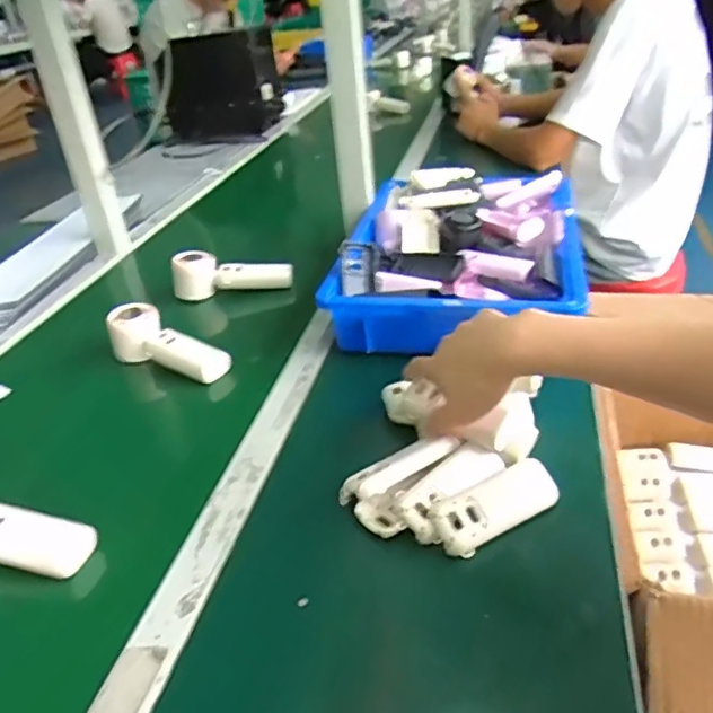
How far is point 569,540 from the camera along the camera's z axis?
0.536 m

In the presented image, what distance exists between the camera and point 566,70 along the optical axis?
251.1 centimetres

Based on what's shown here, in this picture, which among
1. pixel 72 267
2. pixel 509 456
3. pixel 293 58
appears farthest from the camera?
pixel 293 58

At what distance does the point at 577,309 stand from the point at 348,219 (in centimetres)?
42.0

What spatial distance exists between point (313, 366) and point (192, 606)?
0.326 metres

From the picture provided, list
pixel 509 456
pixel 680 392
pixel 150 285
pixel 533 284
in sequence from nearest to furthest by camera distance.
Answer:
pixel 680 392 → pixel 509 456 → pixel 533 284 → pixel 150 285

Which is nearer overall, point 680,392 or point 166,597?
point 680,392

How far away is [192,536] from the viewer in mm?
544

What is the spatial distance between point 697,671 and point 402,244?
1.924 ft

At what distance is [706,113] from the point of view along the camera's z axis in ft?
4.144

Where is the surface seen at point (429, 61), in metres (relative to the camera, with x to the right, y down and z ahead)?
(0.274, -1.111, 2.468)

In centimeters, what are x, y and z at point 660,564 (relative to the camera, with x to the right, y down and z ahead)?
(33.2, 22.7, 71.5)

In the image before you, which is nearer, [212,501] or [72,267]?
[212,501]

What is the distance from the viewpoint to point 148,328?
2.582 feet

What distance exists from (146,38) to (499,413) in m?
2.398

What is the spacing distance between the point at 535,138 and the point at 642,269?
40.3 centimetres

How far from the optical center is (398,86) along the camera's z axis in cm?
256.5

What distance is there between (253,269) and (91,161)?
1.137 feet

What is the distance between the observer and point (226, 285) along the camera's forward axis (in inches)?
36.89

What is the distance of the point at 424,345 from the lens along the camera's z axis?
0.733 meters

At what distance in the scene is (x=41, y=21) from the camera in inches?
36.52

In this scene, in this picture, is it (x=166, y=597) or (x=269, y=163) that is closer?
(x=166, y=597)

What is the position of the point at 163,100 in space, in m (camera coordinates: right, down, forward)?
(-0.539, -0.712, 1.826)
